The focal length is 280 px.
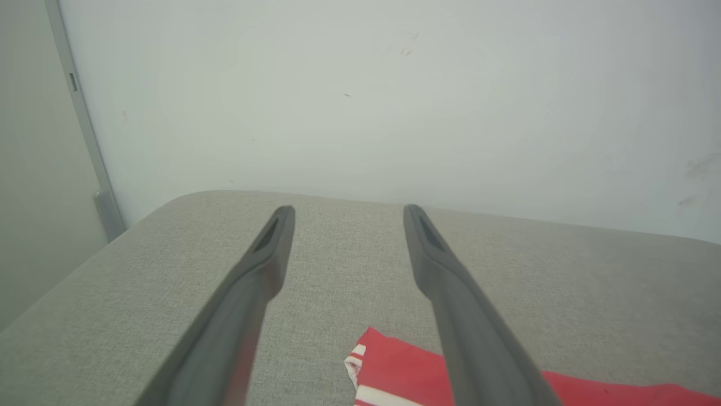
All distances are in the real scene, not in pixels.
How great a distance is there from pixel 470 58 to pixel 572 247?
37.9 centimetres

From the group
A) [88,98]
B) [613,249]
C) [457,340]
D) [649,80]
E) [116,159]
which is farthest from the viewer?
[116,159]

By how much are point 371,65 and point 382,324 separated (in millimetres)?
474

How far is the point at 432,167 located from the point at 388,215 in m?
0.228

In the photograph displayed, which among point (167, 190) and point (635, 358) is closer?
point (635, 358)

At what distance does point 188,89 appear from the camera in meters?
0.594

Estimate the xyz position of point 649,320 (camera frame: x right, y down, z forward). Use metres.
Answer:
(0.324, 0.143, 0.290)

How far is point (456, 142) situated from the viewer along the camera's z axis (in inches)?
23.79

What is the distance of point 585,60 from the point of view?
1.700 feet

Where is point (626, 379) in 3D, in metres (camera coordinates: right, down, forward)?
(0.239, 0.168, 0.231)

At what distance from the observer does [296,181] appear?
67.5 cm

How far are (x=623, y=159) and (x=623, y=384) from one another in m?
0.575

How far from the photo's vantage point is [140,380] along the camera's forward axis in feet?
0.666

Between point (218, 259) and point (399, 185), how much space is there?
0.432m

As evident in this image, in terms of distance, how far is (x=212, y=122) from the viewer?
62.4cm

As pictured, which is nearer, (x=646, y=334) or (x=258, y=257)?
(x=258, y=257)

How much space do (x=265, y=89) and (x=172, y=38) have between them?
20.8 centimetres

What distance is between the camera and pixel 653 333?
0.900 feet

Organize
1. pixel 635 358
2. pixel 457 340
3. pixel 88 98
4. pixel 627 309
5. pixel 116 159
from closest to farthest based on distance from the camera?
pixel 457 340 < pixel 635 358 < pixel 627 309 < pixel 88 98 < pixel 116 159

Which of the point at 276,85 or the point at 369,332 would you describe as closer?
the point at 369,332

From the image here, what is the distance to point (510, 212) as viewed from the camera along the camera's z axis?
673 mm

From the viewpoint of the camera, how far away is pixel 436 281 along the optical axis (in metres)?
0.075

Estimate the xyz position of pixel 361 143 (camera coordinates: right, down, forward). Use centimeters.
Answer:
(0.5, -11.1, 61.9)
